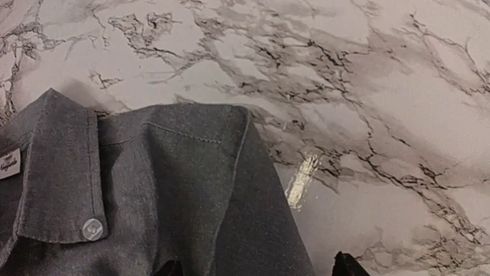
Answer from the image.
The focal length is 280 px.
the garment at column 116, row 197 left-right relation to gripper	left
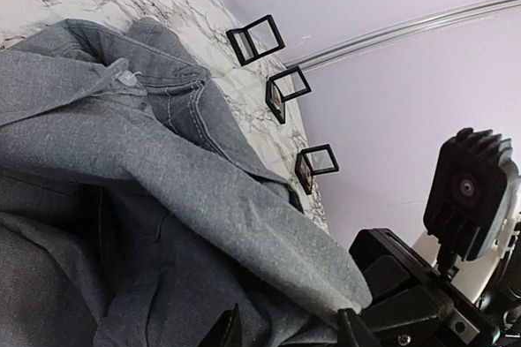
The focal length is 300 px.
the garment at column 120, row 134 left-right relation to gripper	left
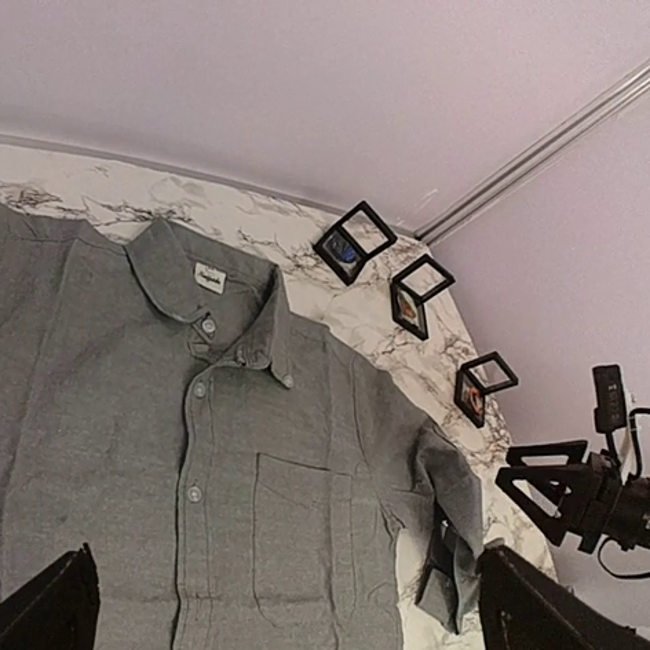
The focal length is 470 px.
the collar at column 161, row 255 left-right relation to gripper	left
